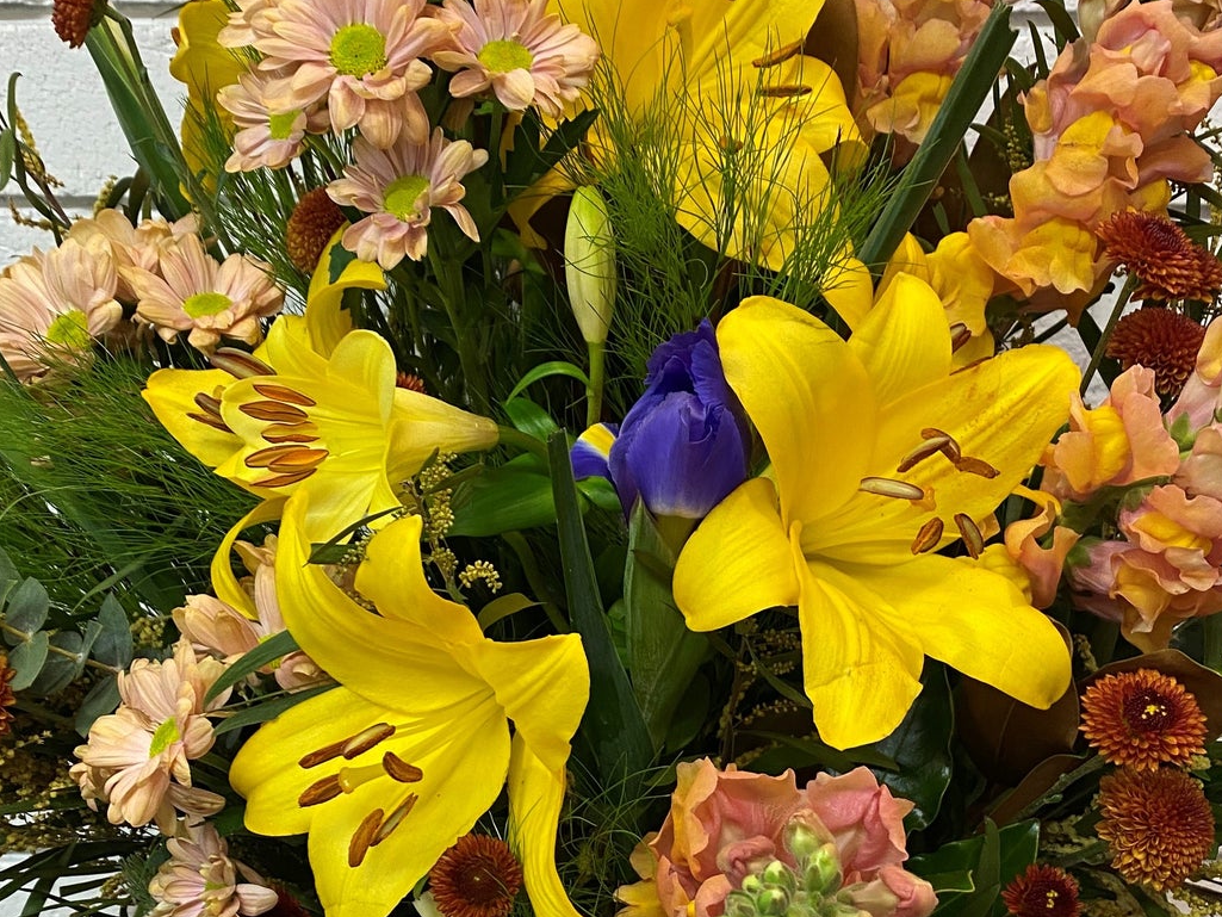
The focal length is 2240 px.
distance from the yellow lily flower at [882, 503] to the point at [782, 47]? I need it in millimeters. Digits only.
155
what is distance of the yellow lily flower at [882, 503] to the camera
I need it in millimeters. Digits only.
655
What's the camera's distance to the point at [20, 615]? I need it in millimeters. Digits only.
699
